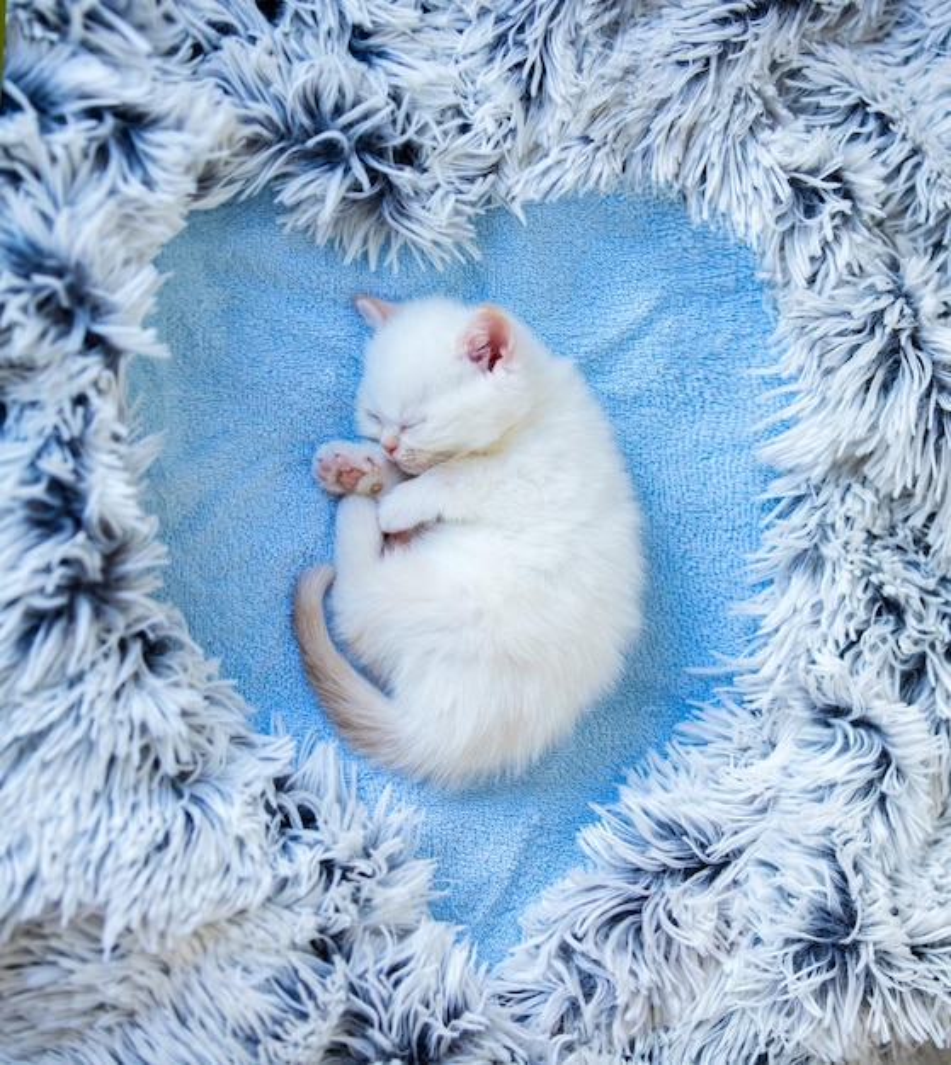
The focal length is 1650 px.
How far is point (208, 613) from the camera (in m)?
0.556
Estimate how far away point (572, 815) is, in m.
0.577
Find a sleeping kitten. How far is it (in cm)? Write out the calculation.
Location: (468, 548)
Edges: (461, 783), (478, 307)
Size in the image = √((478 − 461)² + (783 − 307)²) = 476 px
Real size ≈ 16.0 cm
Depth = focal length × real size / size in the image = 1650 × 16.0 / 476 = 55.5 cm
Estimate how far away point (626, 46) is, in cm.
57.8
